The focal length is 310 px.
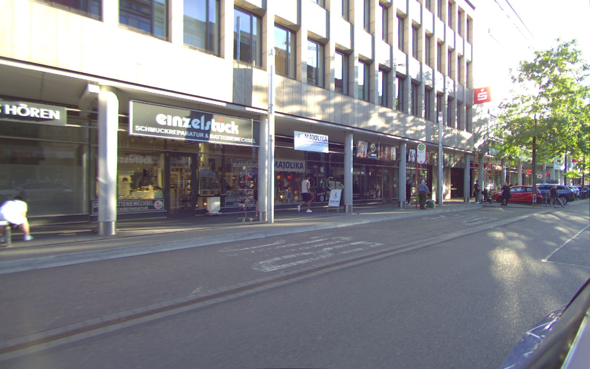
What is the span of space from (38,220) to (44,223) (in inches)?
6.6

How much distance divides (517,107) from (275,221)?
22.8 metres

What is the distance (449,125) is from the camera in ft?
70.0

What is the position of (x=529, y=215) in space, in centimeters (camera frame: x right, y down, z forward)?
(1193, 164, 1525)

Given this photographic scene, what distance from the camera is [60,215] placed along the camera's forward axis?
32.7ft

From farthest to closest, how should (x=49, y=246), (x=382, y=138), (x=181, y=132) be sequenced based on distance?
(x=382, y=138) > (x=181, y=132) > (x=49, y=246)

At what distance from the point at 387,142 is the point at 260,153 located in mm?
11117

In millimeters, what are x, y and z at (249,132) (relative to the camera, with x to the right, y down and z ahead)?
(-1488, -1679, 11033)

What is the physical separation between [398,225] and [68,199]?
1130 centimetres

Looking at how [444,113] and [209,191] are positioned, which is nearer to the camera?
[209,191]

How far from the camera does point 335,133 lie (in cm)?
1606

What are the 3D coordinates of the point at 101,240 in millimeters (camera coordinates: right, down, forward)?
(-4541, 1358, 7305)

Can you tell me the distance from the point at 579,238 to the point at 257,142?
10.0 m

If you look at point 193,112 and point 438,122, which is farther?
point 438,122

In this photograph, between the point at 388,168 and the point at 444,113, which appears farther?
the point at 388,168

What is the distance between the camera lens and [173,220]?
435 inches

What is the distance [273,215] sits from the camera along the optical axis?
13.0 m

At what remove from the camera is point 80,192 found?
10.3m

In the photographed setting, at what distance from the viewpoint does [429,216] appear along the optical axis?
13.6m

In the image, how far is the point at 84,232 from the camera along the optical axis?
26.9 ft

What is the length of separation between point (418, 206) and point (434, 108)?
686cm

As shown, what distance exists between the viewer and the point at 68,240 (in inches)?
287

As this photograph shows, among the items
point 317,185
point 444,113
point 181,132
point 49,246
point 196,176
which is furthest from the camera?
point 317,185
